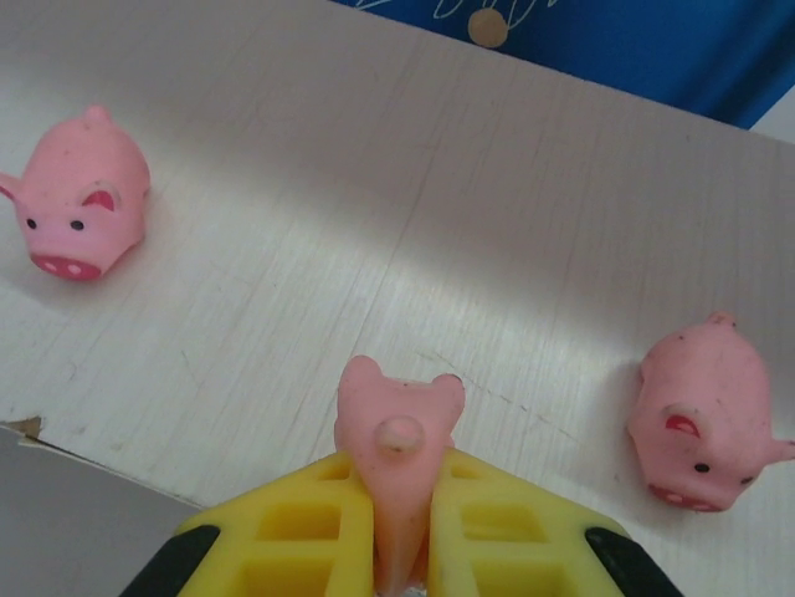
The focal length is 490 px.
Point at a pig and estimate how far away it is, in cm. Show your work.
Pixel: (78, 195)
Edges: (26, 244), (139, 148)
Size in the image = √((139 − 26)² + (244 − 148)²) = 148 px
Physical size ≈ 4.1 cm
Depth = focal length × physical size ÷ size in the image = 490 × 4.1 ÷ 148 = 13.6 cm
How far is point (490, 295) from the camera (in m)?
0.153
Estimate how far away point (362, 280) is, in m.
0.152
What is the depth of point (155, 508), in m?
0.122
